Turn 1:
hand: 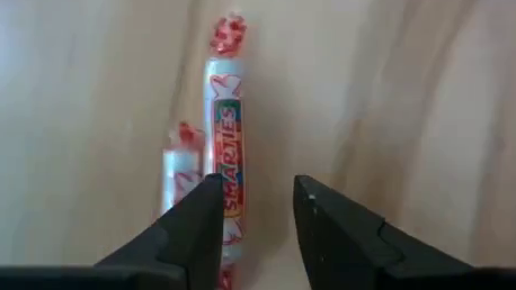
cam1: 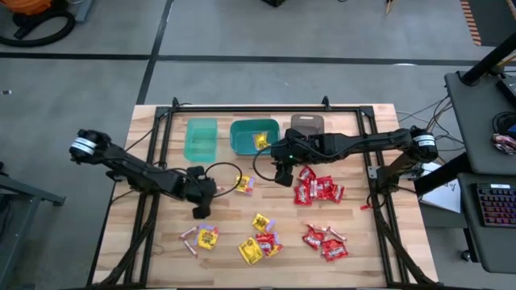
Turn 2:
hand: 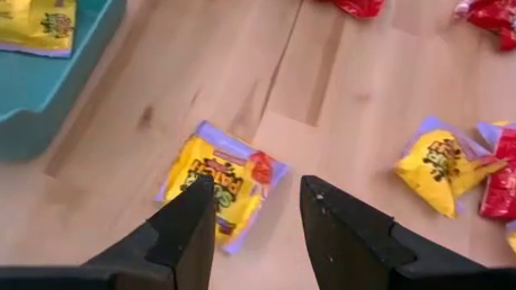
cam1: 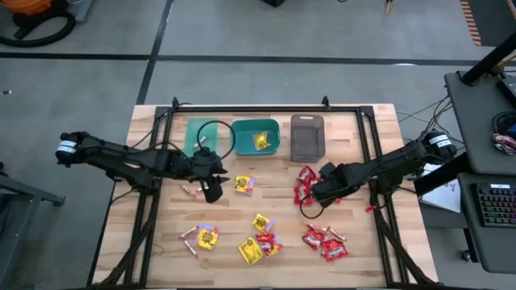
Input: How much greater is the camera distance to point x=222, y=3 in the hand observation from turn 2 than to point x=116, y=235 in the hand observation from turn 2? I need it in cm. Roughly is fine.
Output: 9 cm
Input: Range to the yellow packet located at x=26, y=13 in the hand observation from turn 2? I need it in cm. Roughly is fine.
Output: 26 cm
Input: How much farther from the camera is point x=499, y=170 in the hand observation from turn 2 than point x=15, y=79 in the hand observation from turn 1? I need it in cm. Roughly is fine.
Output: 17 cm
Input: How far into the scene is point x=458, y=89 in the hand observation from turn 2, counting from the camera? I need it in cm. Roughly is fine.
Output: 34 cm
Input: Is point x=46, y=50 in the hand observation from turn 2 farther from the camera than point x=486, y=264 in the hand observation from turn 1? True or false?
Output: True
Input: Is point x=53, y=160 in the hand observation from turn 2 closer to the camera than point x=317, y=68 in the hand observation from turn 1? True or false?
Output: False
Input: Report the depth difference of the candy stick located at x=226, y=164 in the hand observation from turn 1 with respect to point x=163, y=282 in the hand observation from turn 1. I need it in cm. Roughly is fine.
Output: 7 cm
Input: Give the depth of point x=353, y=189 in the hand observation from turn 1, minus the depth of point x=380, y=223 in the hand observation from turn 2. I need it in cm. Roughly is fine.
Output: 4 cm
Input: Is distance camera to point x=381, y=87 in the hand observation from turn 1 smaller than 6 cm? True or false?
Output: False
